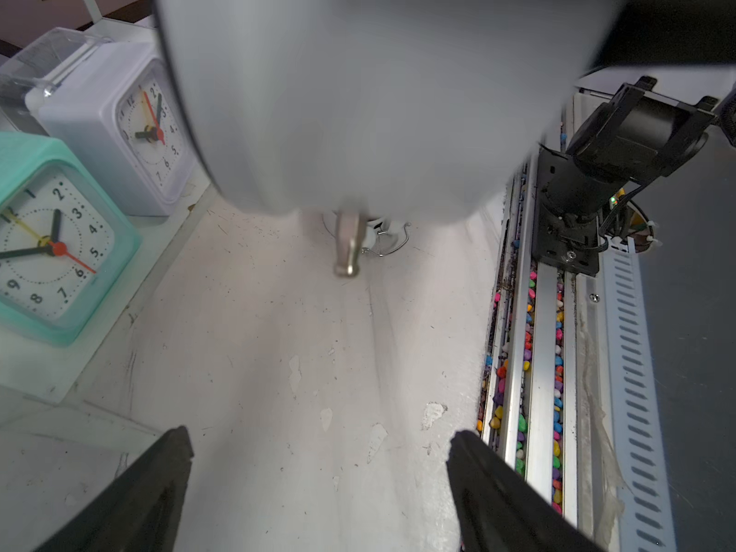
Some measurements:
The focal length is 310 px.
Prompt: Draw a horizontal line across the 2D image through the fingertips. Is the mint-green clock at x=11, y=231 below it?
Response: No

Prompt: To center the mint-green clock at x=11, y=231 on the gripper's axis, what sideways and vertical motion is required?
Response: Left by 11.6 centimeters; up by 4.9 centimeters

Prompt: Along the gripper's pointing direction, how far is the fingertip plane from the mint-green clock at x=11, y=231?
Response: Roughly 4.6 centimeters

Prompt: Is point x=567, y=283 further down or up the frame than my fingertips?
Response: Up

